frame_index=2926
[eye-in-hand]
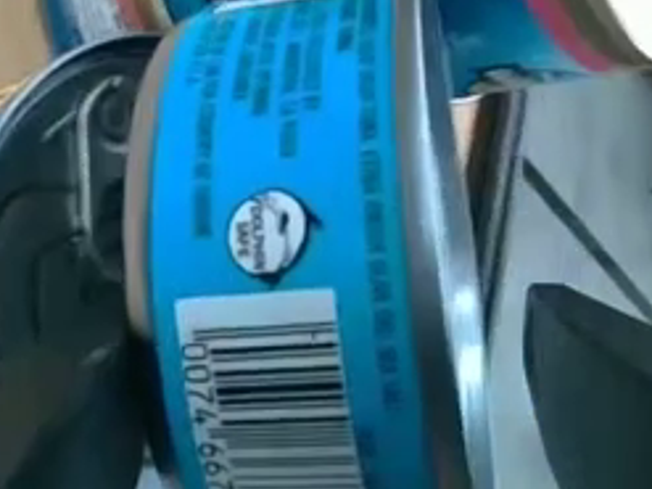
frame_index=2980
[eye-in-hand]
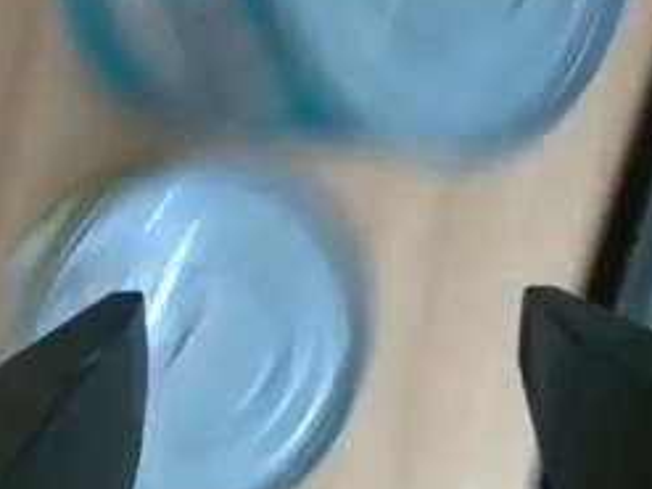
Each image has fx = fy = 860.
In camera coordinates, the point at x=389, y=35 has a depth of 13.4 centimeters.
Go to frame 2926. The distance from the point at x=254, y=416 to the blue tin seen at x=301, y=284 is 1.5 centimeters.
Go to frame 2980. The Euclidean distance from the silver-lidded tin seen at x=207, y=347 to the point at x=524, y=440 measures 14.9 centimeters.
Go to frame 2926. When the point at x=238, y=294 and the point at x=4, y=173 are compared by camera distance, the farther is the point at x=4, y=173.
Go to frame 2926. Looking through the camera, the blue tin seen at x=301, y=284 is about 8.9 centimeters away.
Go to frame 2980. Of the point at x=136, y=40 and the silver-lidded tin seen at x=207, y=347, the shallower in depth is the point at x=136, y=40.
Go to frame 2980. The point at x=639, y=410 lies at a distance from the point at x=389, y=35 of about 7.2 centimeters.
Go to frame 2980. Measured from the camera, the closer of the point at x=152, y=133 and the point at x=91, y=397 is the point at x=91, y=397.
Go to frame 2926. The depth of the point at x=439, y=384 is 8.8 centimeters.
